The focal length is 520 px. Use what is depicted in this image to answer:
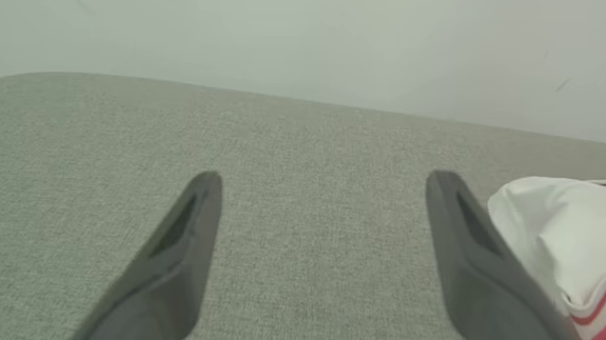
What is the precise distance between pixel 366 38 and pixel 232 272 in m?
0.408

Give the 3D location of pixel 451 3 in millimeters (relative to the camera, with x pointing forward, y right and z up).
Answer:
(563, 166, 187)

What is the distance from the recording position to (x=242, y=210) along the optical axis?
0.293 metres

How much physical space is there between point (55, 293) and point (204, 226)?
6.91 inches

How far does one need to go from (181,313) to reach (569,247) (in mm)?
157

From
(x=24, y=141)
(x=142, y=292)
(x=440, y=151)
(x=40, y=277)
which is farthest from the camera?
(x=440, y=151)

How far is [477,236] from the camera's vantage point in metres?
0.091

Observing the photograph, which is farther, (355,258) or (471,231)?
(355,258)

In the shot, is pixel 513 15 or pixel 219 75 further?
pixel 219 75

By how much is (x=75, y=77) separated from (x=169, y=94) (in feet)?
0.315

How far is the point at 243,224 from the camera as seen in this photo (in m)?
0.283

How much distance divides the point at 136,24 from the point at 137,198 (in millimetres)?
371

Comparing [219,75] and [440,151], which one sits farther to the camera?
[219,75]

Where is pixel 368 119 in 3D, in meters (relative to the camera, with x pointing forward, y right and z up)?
(0.422, 0.054, 0.042)

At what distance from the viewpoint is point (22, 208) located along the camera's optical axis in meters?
0.284

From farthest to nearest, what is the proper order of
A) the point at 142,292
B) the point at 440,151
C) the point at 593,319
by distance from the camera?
the point at 440,151, the point at 593,319, the point at 142,292

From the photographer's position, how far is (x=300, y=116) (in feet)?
1.373

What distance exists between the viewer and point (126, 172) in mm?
320

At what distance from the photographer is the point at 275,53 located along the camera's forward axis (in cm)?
60.6

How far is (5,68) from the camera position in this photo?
64.1cm

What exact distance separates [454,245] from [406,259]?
0.186 meters

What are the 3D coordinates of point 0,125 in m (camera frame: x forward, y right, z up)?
(0.368, -0.218, 0.032)

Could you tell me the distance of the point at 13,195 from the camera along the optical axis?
294 mm
